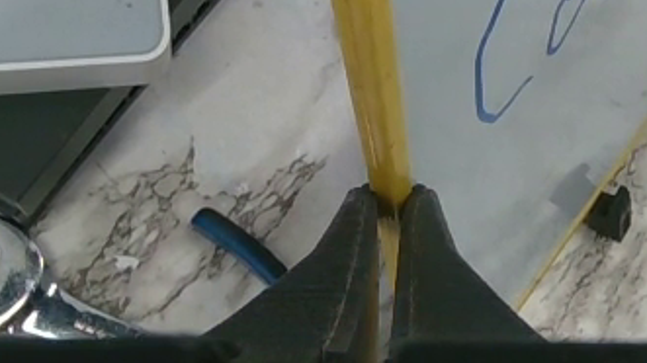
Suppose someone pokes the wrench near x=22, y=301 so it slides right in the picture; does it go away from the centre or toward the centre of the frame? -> toward the centre
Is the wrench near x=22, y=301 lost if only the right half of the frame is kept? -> yes
